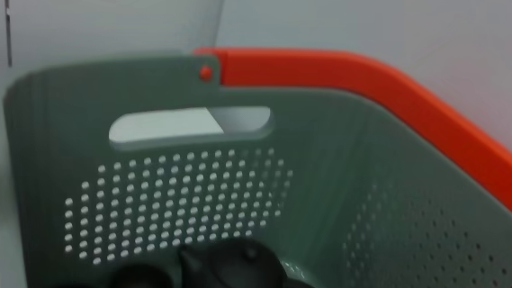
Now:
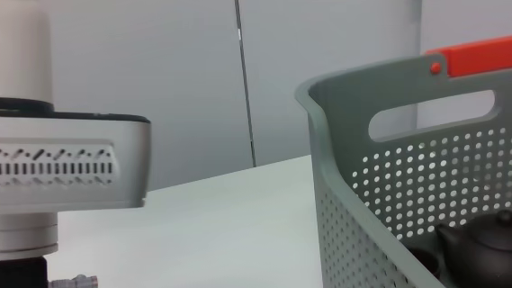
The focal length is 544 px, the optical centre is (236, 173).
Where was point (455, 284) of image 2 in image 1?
out of view
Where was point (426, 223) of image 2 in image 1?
[172, 237]
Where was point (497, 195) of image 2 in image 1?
[253, 214]
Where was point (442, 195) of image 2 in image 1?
[193, 210]
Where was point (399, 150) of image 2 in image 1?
[147, 161]
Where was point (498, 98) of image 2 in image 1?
[273, 116]
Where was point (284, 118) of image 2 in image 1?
[56, 36]
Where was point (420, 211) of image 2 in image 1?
[166, 224]
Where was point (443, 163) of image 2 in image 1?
[199, 177]
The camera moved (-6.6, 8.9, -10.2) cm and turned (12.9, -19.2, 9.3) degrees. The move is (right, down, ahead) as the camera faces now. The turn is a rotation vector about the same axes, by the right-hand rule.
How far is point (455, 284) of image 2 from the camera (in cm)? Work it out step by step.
Match in image 1: out of view, so can't triangulate
Depth ≈ 46.2 cm
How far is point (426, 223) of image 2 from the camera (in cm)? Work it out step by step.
Match in image 1: (172, 237)
Lens distortion: small
Corrected for the turn = (172, 237) rotated by (-12.9, 19.2, -9.3) degrees = (381, 365)
Disparity in y = 365 - 223 = 142 px
Pixels from centre = 365 - 173 = 192 px
Depth = (focal length × move down - pixels from centre × move ahead) / disparity = (544 × 8.9 - 192 × (-10.2)) / 142 = (4841.6 - (-1958.4)) / 142 = 6800 / 142 = 47.9 cm
